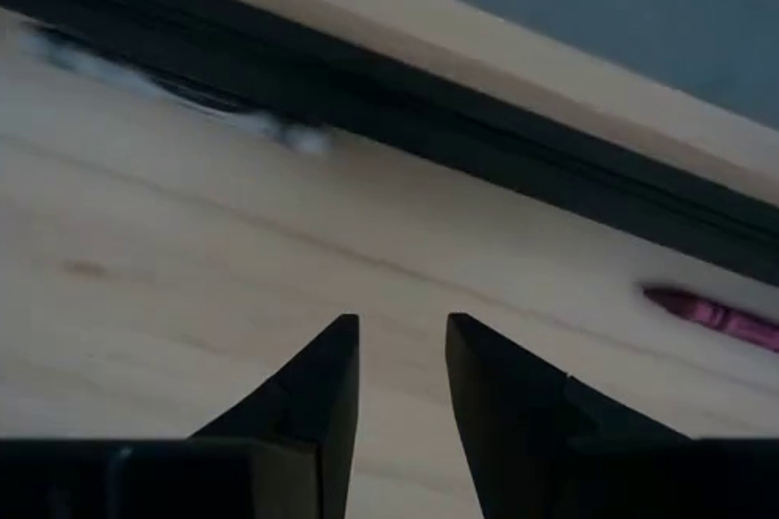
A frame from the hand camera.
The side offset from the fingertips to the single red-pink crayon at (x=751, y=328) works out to 11.3 centimetres right.
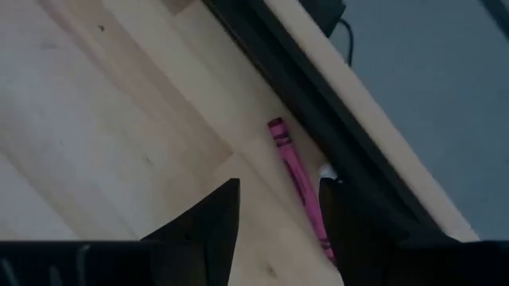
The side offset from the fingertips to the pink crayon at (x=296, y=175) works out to 1.0 centimetres right.
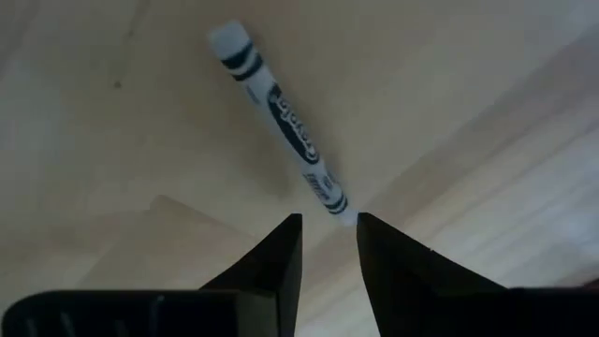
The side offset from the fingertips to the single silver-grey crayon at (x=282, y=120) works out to 1.6 centimetres left.
